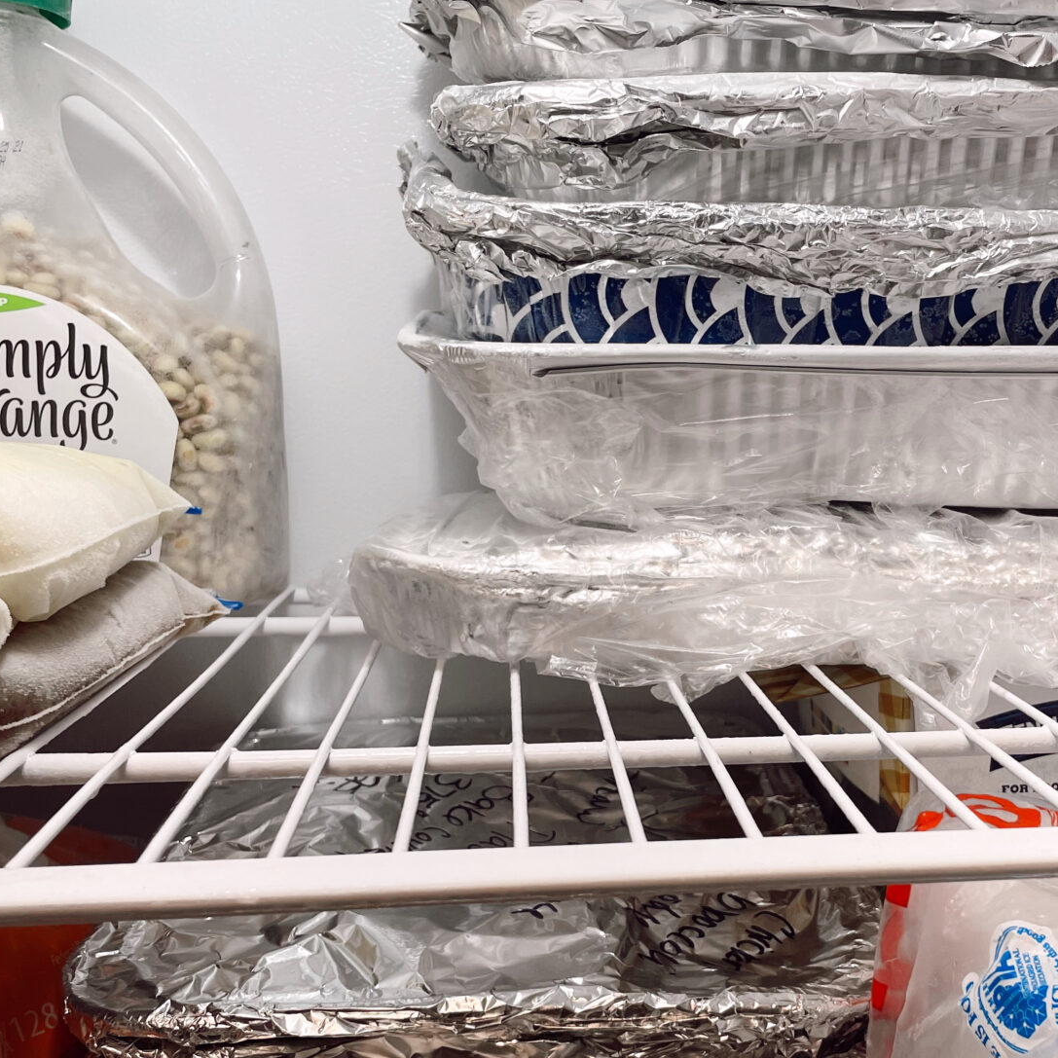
Looking at the blue and white casserole dish at pixel (869, 275) and the clear plastic jug handle, the one further back is the clear plastic jug handle.
End to end, the clear plastic jug handle spans about 5.4 inches.
